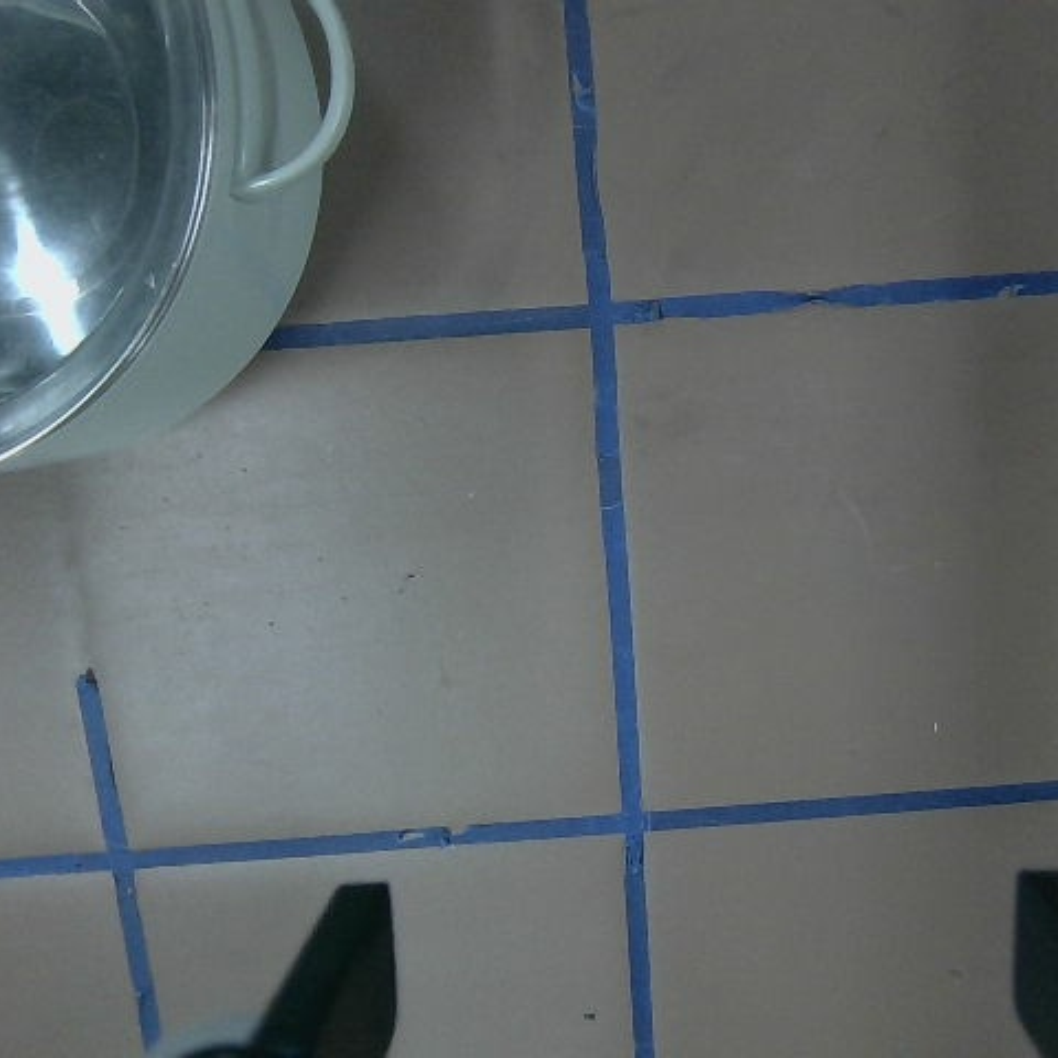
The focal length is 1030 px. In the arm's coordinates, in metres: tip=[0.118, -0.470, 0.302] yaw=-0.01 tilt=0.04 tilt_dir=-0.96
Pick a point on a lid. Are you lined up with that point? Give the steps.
Lid: at (60, 131)
Spot straight below the gripper: (633, 560)
Offset right in the picture: about -0.211 m
Offset up in the picture: about 0.177 m
Picture right, in the arm's axes = (cos(yaw), sin(yaw)) = (cos(-0.01), sin(-0.01)) = (1.000, -0.010)
Picture up, in the arm's axes = (-sin(yaw), cos(yaw)) = (0.010, 1.000)
Move = offset right * picture right + offset up * picture up = -0.211 * (1.000, -0.010) + 0.177 * (0.010, 1.000) = (-0.209, 0.179) m
Target = tip + move = (0.118, -0.470) + (-0.209, 0.179) = (-0.091, -0.291) m
Distance to move = sqrt((-0.209)^2 + 0.179^2) = 0.275 m
Lined up (within 0.02 m)? 0.275 >= 0.02, so no
